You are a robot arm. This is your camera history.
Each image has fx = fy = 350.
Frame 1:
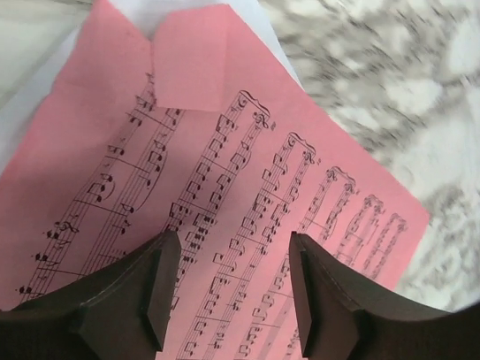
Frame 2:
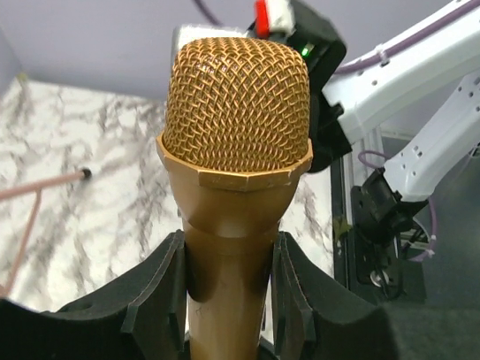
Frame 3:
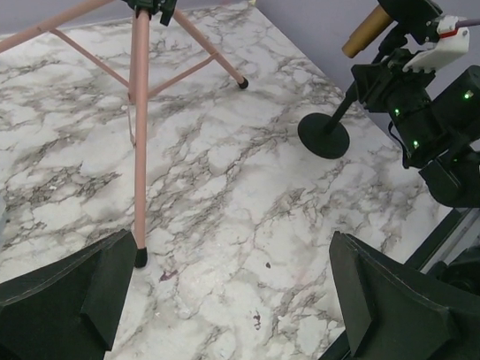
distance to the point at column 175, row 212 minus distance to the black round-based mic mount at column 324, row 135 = -18 cm
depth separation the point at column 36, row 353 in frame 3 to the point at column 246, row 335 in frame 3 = 36 cm
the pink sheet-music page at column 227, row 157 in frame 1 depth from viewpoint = 16 cm
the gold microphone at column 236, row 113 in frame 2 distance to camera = 9 cm
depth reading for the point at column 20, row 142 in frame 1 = 11 cm
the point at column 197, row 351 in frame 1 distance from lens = 18 cm
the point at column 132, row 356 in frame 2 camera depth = 7 cm
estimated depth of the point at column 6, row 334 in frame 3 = 7 cm
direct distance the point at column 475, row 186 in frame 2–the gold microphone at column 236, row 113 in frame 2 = 78 cm
